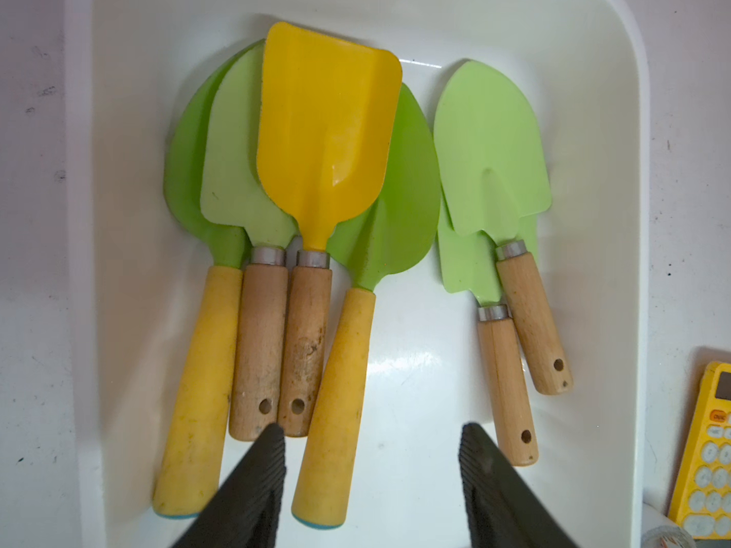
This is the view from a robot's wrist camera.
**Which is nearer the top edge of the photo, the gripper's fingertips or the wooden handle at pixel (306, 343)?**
the wooden handle at pixel (306, 343)

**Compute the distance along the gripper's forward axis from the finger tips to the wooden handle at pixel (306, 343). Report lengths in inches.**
2.9

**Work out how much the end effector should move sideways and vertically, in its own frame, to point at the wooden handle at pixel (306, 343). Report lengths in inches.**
1.3 to the left and 1.2 down

